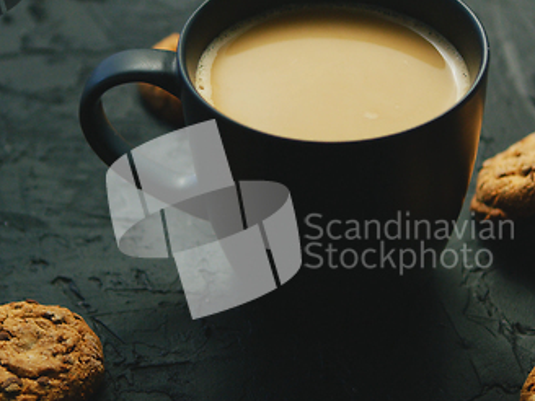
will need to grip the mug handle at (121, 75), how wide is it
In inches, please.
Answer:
Roughly 1.4 in
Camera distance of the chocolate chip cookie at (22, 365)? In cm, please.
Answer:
Roughly 39.4 cm
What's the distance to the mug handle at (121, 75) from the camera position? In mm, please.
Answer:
Roughly 375 mm
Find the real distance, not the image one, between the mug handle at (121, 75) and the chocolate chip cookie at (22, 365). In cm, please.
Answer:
Roughly 10.0 cm
